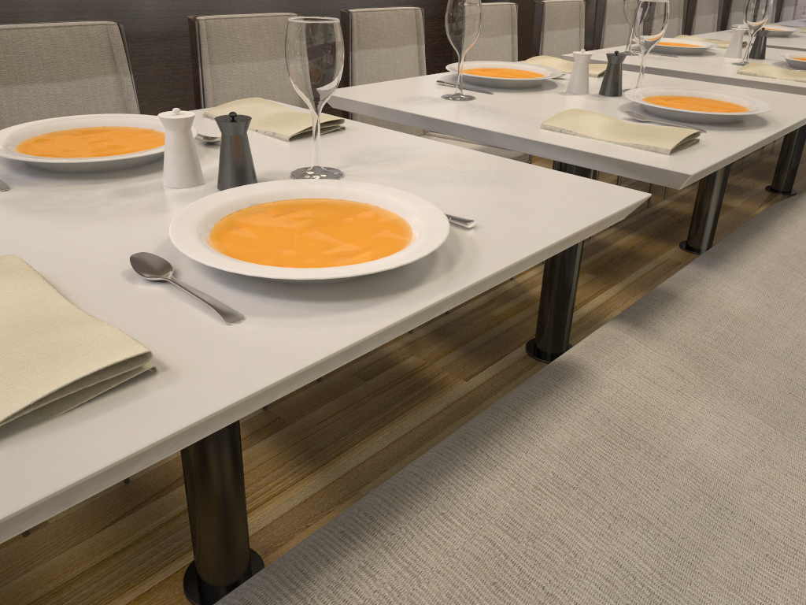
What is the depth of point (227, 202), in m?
0.80
